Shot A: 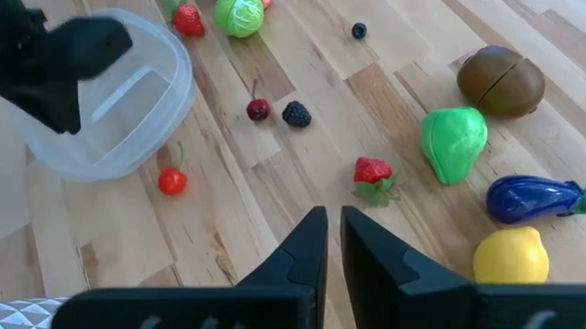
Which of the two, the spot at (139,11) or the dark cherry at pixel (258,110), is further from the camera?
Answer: The spot at (139,11).
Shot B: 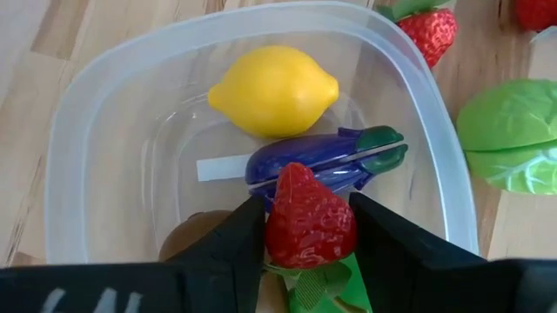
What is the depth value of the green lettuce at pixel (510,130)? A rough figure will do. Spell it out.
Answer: Eleven centimetres.
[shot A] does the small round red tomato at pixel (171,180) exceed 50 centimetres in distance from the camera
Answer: No.
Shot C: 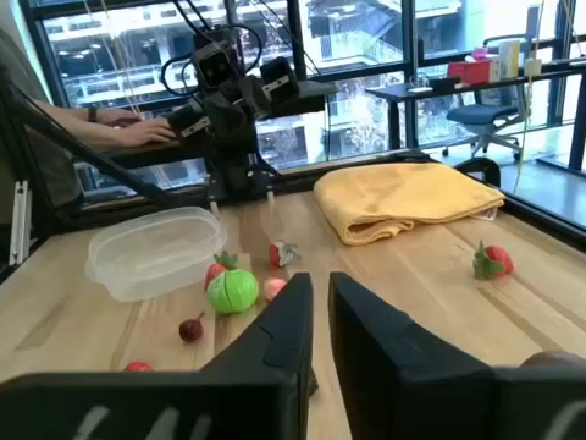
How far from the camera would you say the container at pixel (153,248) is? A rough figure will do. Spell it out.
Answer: Fifty-nine centimetres.
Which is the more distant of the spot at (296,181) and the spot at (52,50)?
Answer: The spot at (52,50).
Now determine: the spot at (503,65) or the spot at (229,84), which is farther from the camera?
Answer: The spot at (503,65).
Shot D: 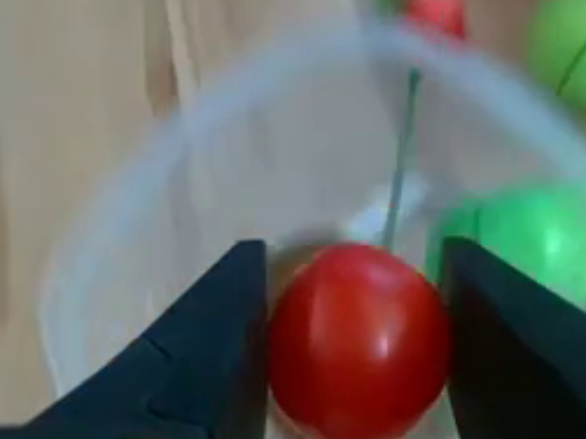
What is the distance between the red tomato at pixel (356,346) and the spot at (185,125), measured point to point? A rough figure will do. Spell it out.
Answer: Twenty-five centimetres.
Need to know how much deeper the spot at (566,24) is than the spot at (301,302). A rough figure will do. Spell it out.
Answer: Fourteen centimetres.
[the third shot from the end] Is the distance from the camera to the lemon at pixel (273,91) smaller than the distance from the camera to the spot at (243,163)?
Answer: Yes.
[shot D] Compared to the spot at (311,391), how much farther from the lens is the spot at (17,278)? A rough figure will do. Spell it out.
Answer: Twenty-four centimetres.
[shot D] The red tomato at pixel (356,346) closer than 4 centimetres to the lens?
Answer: No.
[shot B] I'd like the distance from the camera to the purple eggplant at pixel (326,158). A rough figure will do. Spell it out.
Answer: Twelve centimetres.
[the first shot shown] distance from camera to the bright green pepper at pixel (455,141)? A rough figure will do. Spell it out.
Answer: Twenty-four centimetres.
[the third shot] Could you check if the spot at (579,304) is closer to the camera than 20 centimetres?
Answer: No.
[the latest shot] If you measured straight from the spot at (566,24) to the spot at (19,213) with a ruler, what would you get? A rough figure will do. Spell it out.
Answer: Twenty-four centimetres.
